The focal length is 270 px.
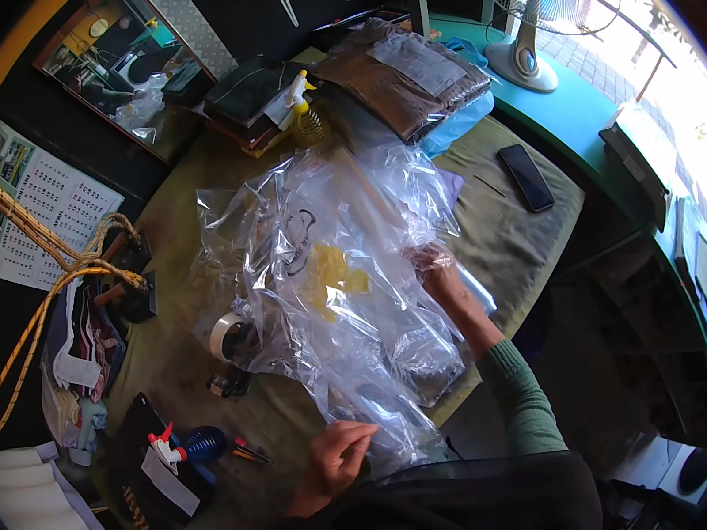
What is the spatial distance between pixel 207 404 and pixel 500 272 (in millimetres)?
682

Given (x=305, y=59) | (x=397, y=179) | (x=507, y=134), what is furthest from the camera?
(x=305, y=59)

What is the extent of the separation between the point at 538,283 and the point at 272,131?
67.5 centimetres

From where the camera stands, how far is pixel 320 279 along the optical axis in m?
0.407

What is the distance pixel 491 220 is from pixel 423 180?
0.164 meters

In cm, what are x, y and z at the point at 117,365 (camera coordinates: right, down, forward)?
(-67.4, 27.6, 51.5)

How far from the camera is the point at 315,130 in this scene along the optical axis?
1.766 ft

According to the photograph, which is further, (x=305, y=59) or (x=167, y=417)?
(x=305, y=59)

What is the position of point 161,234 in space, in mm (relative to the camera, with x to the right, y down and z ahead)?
(-548, -96, 635)

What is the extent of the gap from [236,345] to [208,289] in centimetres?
20.3

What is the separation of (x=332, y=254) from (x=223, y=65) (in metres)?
0.731

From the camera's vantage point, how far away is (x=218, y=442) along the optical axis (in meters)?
0.430

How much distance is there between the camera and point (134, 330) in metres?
0.561

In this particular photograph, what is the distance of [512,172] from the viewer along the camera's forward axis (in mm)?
511

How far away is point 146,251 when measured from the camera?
620mm

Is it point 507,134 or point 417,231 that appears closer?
point 417,231

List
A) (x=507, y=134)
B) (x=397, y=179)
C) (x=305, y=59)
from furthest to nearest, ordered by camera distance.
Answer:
(x=305, y=59)
(x=507, y=134)
(x=397, y=179)

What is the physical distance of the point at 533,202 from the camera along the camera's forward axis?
49.2 centimetres

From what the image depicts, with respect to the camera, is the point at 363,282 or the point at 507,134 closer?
the point at 363,282

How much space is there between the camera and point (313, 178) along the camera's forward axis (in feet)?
1.727

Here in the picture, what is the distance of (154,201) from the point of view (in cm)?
66.6

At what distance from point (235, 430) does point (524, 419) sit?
54.2 centimetres

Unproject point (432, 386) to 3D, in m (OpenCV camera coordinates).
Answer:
(0.143, 0.215, 0.437)
